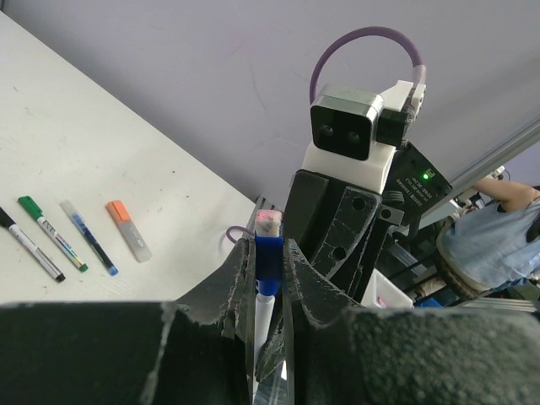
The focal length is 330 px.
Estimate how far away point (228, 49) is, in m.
0.66
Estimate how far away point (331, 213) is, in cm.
21.3
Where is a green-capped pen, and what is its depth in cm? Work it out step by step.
Pixel: (29, 204)
Opposite edges: (22, 196), (83, 270)
Size in pixels = √((83 − 22)² + (270 − 196)²) = 96 px
Real size ≈ 13.9 cm
Distance = focal length × real size ÷ size in pixels = 330 × 13.9 ÷ 96 = 47.8 cm
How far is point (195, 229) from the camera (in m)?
0.65
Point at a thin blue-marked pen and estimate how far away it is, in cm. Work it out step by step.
Pixel: (66, 204)
Opposite edges: (64, 201), (116, 274)
Size in pixels = √((116 − 64)² + (274 − 201)²) = 90 px
Real size ≈ 14.3 cm
Distance = focal length × real size ÷ size in pixels = 330 × 14.3 ÷ 90 = 52.4 cm
